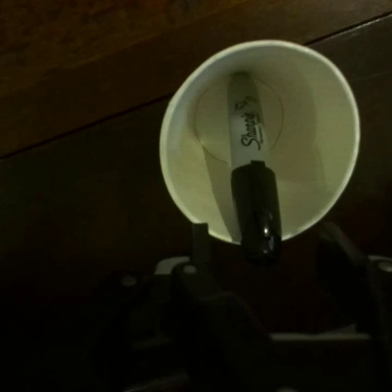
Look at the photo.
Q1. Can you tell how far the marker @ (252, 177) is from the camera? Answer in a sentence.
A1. That's 19 cm.

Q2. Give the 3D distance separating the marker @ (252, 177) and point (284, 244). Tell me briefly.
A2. roughly 14 cm

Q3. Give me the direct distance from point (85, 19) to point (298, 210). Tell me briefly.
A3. Straight line: 19 cm.

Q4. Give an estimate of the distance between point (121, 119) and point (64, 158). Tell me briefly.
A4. About 5 cm apart.

